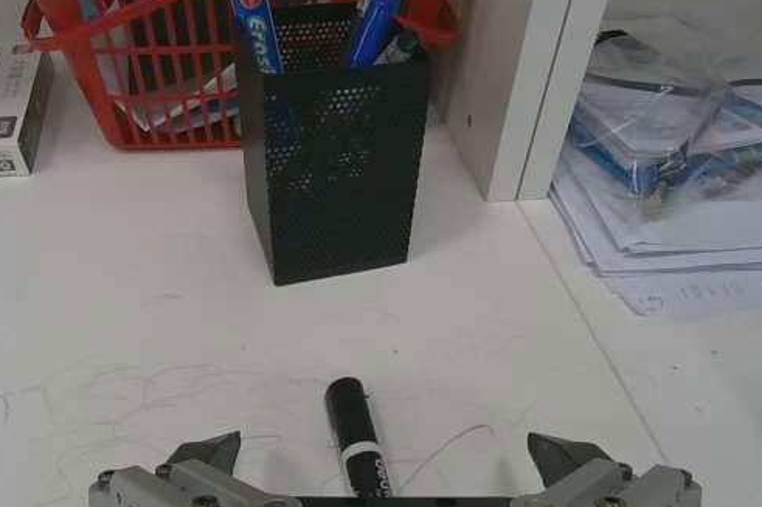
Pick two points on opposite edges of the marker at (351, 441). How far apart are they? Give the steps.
Real size ≈ 1.5 cm
Endpoints: (337, 446), (374, 435)
Size in pixels = sqrt((374 - 337)^2 + (446 - 435)^2) = 39 px
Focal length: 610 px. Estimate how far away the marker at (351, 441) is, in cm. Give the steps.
Depth = focal length * real size / size in pixels = 610 * 1.5 / 39 = 23.5 cm
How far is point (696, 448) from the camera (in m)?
0.251
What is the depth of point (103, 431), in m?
0.245
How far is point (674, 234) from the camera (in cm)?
33.1
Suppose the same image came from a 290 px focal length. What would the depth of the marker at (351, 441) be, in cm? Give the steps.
Depth = focal length * real size / size in pixels = 290 * 1.5 / 39 = 11.2 cm
